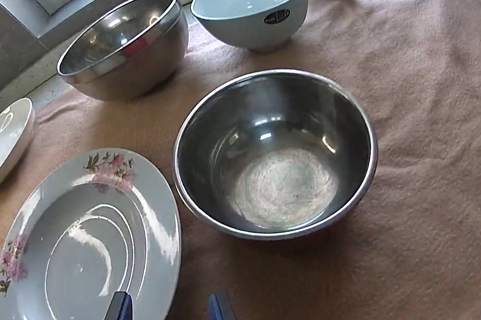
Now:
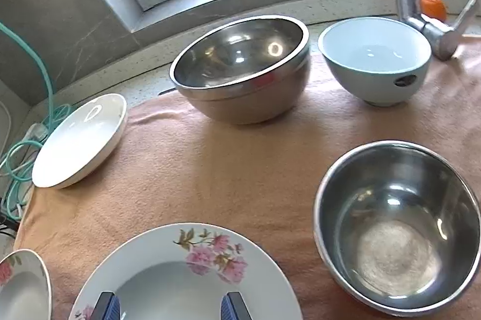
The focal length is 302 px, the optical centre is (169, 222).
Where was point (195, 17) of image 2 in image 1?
[94, 11]
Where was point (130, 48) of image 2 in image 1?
[39, 53]
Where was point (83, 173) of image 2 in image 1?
[0, 177]
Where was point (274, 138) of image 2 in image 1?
[159, 105]
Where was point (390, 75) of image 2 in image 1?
[257, 14]
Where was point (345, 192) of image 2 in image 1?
[211, 137]
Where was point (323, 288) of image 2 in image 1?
[213, 237]
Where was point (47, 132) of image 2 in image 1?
out of view
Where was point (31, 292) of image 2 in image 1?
out of view
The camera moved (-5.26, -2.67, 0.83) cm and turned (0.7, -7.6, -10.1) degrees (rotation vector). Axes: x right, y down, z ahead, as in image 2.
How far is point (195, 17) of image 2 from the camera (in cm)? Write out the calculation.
Match in image 1: (94, 11)
Lens distortion: too large to triangulate
Estimated depth ~ 43.0 cm
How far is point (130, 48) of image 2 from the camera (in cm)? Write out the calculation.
Match in image 1: (39, 53)
Lens distortion: too large to triangulate
Estimated depth ~ 51.1 cm
